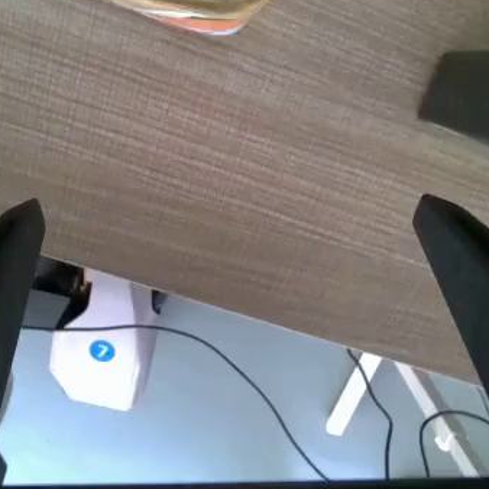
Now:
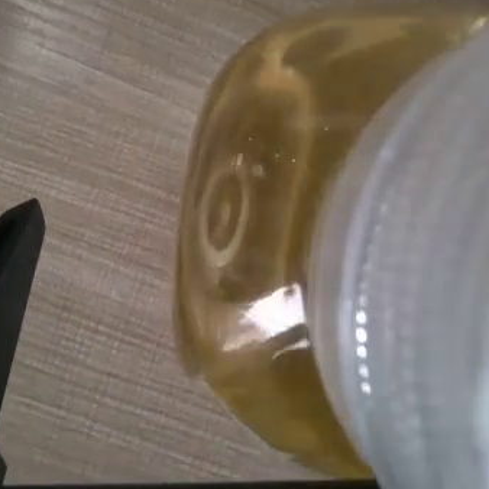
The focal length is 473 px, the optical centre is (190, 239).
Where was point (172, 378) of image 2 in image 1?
[116, 90]
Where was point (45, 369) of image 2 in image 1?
[17, 88]
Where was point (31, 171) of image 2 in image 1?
out of view
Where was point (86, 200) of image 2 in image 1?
out of view
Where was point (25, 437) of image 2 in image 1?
[10, 144]
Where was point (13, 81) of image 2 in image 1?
out of view
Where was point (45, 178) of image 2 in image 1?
out of view
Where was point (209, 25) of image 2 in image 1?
out of view
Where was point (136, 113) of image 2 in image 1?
out of view
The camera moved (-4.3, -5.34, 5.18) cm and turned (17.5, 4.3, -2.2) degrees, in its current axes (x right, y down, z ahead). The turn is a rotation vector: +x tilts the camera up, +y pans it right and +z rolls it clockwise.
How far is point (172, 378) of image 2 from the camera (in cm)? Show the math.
Match in image 1: (116, 90)
Lens distortion: small
Corrected for the turn = (116, 90) rotated by (-17.5, -4.3, 2.2) degrees = (86, 235)
Parallax in y = 235 − 378 = -143 px
Pixels from centre = 235 − 239 = -4 px
Depth = (focal length × move down − pixels from centre × move ahead) / parallax = (473 × (-5.34) − (-4) × 5.18) / (-143) = (-2525.82 − (-20.72)) / (-143) = -2505.1 / (-143) = 17.5 cm
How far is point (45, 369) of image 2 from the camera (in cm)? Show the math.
Match in image 1: (17, 88)
Lens distortion: small
Corrected for the turn = (17, 88) rotated by (-17.5, -4.3, 2.2) degrees = (-12, 228)
Parallax in y = 228 − 369 = -141 px
Pixels from centre = 228 − 239 = -11 px
Depth = (focal length × move down − pixels from centre × move ahead) / parallax = (473 × (-5.34) − (-11) × 5.18) / (-141) = (-2525.82 − (-56.98)) / (-141) = -2468.84 / (-141) = 17.5 cm
